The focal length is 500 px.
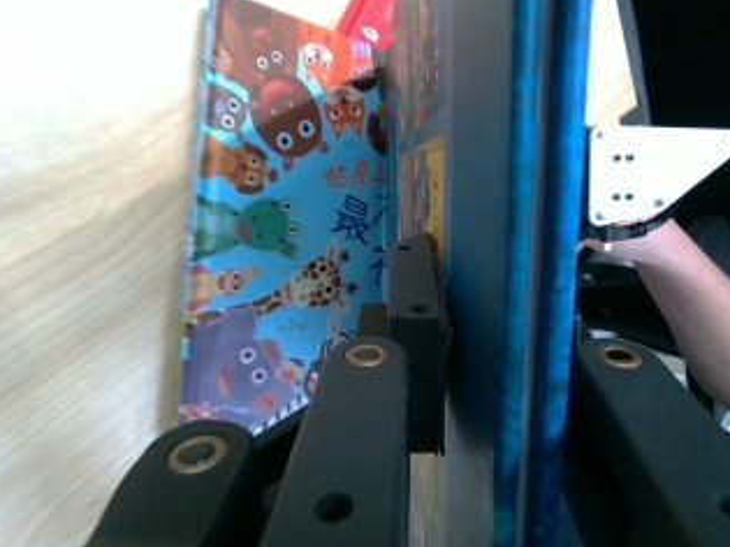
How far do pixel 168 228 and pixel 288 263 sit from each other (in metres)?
0.069

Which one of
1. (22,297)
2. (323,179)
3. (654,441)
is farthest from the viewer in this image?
(323,179)

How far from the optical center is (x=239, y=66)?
0.915 ft

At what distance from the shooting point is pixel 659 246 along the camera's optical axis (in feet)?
1.241

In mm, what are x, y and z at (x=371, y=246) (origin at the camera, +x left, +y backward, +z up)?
(-6, -342, 18)

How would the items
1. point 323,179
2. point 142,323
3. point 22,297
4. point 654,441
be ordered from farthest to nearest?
point 323,179, point 142,323, point 22,297, point 654,441

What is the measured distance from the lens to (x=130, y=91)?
0.273m

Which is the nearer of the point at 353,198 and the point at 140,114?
the point at 140,114

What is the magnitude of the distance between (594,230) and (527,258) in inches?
10.84

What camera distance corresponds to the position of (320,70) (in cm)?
30.3

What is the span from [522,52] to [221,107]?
0.806 ft

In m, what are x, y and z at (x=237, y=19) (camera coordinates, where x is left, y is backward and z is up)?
(0.067, -0.274, 0.136)

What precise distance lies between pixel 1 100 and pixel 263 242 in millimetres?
136

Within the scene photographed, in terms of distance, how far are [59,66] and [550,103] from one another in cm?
27.1

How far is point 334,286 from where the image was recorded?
33.1cm

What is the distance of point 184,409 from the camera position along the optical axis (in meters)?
0.292

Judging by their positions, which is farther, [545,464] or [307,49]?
[307,49]

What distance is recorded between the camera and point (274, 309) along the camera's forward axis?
31.2 cm

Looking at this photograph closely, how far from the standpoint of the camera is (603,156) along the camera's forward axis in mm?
273

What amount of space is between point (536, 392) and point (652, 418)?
0.56 inches

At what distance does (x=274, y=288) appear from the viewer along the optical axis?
0.309m

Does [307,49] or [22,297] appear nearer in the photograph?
[22,297]

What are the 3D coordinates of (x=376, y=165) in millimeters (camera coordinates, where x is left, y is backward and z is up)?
(-8, -334, 71)
